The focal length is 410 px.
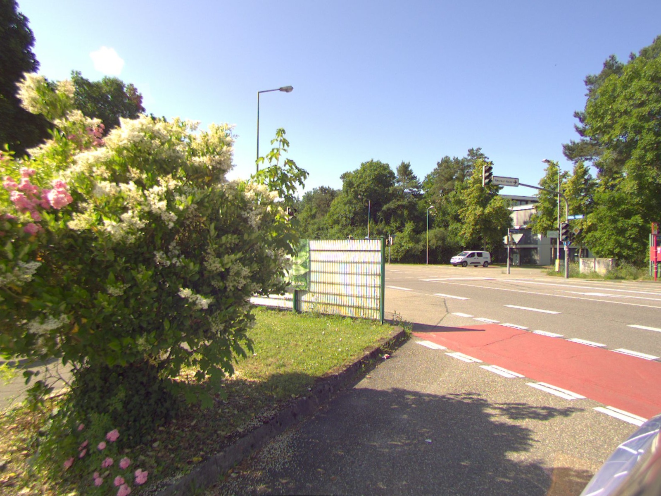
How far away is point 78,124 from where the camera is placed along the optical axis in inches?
96.1

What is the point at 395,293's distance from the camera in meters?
12.9

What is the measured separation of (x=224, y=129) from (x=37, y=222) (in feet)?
3.98

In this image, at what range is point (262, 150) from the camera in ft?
12.2

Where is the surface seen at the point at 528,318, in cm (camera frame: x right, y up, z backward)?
(387, -133, -836)

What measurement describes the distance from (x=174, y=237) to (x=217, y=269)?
13.2 inches

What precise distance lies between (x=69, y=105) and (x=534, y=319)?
8432 millimetres

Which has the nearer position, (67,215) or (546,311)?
(67,215)

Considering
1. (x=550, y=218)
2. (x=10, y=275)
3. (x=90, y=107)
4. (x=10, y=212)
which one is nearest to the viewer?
(x=10, y=212)

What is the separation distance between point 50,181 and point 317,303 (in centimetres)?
636

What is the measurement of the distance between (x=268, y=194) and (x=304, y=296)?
5.06m

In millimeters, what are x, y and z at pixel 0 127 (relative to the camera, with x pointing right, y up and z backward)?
(-9966, 3494, -11689)

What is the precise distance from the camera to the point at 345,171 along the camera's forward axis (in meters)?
78.1

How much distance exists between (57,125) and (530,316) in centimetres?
867

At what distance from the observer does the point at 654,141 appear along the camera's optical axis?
2709 cm

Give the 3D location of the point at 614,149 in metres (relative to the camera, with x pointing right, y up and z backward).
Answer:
(23.98, 8.03, -36.41)

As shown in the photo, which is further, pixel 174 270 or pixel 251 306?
pixel 251 306

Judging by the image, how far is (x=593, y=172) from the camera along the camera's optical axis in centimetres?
4197

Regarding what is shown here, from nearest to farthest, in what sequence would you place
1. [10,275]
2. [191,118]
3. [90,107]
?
1. [10,275]
2. [90,107]
3. [191,118]

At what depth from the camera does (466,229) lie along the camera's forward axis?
5257 centimetres

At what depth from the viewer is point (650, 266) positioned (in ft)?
93.4

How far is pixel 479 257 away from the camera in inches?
1880

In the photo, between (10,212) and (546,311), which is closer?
(10,212)
